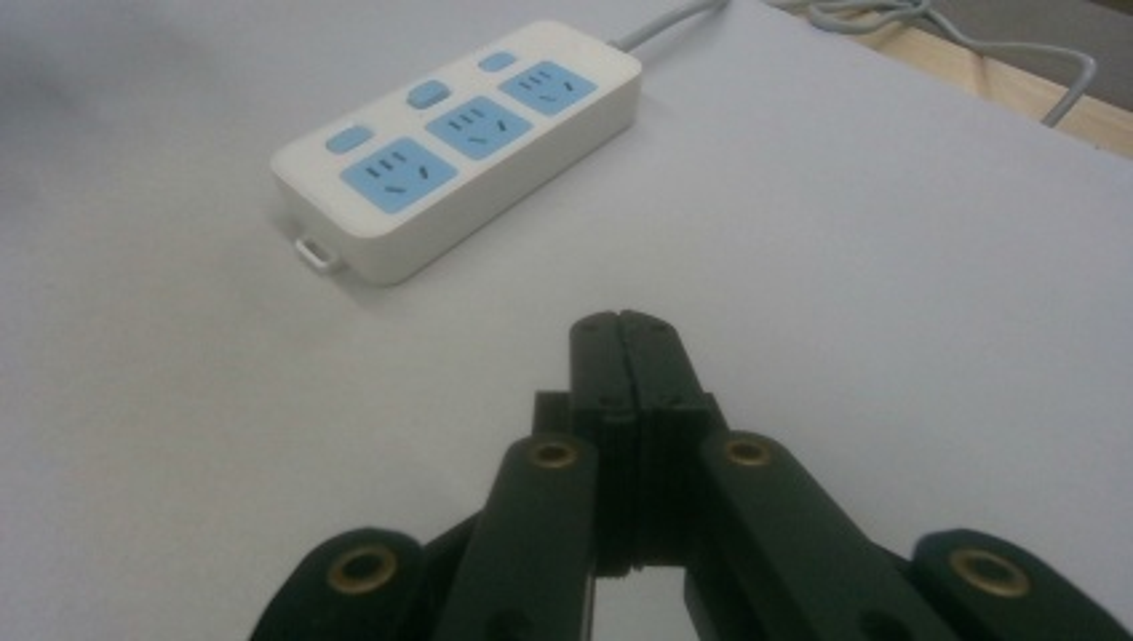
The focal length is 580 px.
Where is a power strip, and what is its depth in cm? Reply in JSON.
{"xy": [399, 177], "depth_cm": 22.1}
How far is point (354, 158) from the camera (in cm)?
22.7
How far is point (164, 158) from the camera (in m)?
0.266
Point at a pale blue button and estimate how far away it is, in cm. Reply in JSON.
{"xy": [431, 92], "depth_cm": 25.2}
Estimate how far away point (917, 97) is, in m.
0.322
